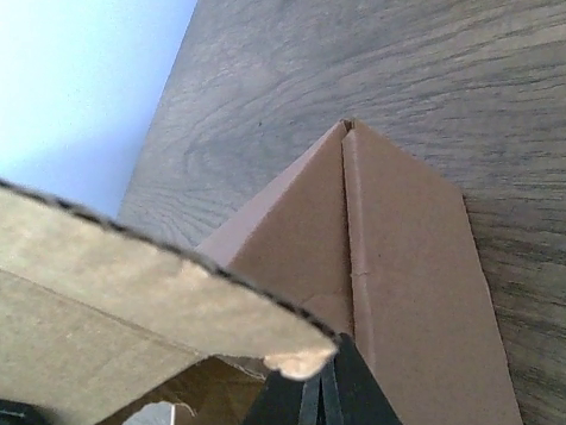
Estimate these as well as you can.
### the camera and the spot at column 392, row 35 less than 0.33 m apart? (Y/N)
Y.

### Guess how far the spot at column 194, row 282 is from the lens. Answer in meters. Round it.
0.06 m.

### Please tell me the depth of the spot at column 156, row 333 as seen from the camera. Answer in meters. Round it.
0.07 m.

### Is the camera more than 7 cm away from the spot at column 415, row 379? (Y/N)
Y.

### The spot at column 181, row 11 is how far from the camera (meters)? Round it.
0.75 m.

